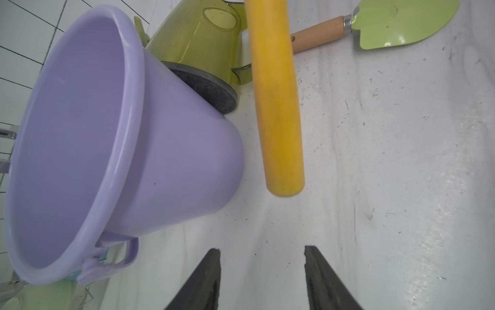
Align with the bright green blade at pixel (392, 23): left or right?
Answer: Looks like right.
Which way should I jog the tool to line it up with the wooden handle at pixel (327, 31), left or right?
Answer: Going by the photo, right.
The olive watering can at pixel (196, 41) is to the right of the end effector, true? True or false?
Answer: False.
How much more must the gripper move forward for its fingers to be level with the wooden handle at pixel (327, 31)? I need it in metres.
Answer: Approx. 0.194m.
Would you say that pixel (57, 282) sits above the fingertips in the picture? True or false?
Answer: False.
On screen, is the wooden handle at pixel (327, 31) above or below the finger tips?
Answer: The wooden handle at pixel (327, 31) appears above the finger tips in the image.
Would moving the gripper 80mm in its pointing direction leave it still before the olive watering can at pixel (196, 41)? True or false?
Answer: True.
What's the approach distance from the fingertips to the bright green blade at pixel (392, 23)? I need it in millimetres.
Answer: About 174mm.
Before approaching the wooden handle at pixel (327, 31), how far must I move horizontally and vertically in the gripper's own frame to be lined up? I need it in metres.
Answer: You'd move 0.090m to the right and 0.119m up.
